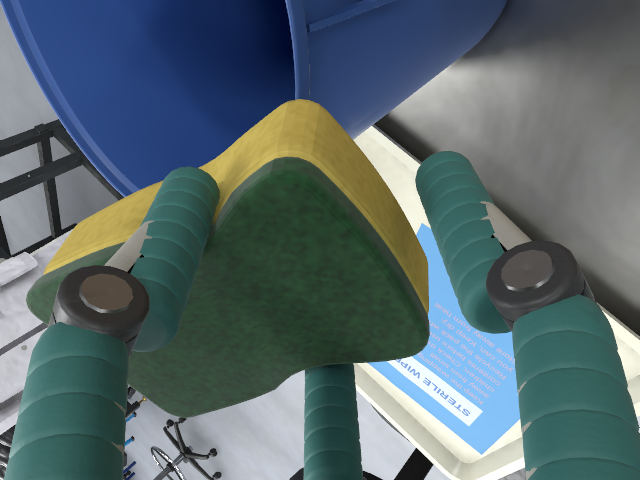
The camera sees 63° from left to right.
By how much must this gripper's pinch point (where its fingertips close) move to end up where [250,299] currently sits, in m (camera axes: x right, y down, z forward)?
(-0.017, 0.008, -0.002)

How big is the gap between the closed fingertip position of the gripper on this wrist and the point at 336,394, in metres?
0.03

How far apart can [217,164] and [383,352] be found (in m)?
0.06

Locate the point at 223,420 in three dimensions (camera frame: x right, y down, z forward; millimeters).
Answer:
(-712, 1333, 3883)

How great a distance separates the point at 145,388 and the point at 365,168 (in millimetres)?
96

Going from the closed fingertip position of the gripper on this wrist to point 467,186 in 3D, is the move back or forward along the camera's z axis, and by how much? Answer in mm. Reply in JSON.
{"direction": "back", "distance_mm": 21}

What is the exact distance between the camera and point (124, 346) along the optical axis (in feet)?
0.27

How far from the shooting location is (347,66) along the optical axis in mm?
230

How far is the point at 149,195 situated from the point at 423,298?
7.7 centimetres

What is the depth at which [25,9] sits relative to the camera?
1.072 ft

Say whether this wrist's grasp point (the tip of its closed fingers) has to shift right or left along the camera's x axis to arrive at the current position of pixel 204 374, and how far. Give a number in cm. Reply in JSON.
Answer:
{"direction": "left", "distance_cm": 3.4}

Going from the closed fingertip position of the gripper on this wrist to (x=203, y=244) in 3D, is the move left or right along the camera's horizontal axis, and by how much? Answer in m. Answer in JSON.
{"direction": "left", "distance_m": 0.025}

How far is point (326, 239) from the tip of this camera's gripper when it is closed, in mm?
19

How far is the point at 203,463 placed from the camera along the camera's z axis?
4.78 metres

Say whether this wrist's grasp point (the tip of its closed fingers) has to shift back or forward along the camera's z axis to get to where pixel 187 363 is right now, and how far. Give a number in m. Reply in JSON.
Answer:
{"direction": "forward", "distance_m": 0.020}

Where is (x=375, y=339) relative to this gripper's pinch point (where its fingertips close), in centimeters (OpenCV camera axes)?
(1.3, 1.8, 0.1)

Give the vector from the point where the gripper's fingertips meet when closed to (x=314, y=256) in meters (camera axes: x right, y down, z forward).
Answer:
(-0.002, -0.003, -0.014)

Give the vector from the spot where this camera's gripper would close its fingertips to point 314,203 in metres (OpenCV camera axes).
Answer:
(-0.002, -0.014, -0.025)

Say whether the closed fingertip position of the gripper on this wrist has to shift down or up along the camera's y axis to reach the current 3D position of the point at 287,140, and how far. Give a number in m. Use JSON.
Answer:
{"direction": "up", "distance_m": 0.027}

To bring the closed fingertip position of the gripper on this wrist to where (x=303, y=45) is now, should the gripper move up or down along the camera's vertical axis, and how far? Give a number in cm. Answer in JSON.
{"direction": "up", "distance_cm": 7.8}
